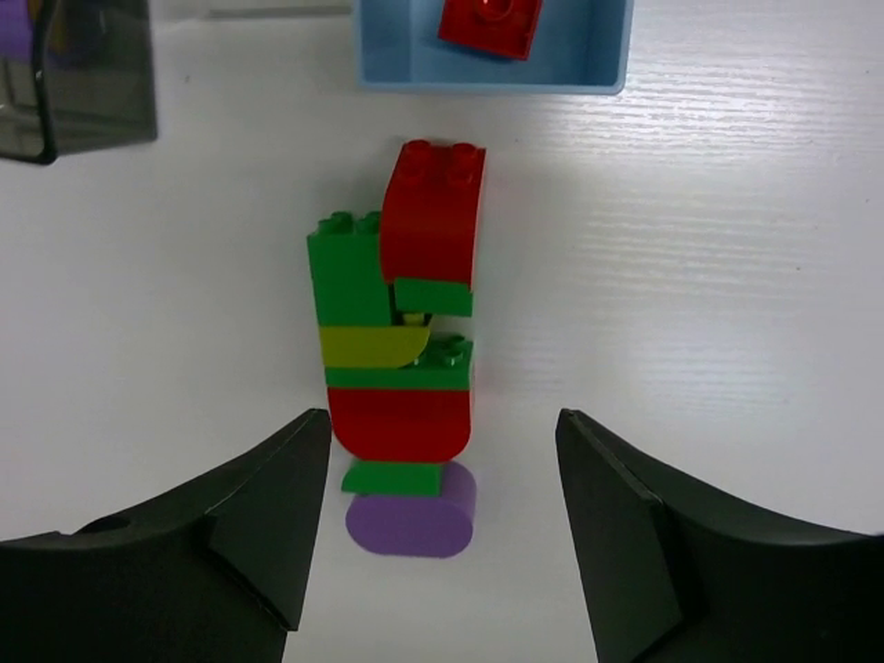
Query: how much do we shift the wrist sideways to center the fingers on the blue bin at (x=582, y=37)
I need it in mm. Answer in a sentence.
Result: Laterally, the blue bin at (x=582, y=37) lies away from the gripper tips by 52 millimetres right.
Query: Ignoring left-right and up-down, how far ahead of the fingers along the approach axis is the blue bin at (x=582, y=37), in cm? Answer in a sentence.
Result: Only counting the approach direction, the blue bin at (x=582, y=37) is forward of the fingertip plane by 13.3 centimetres.
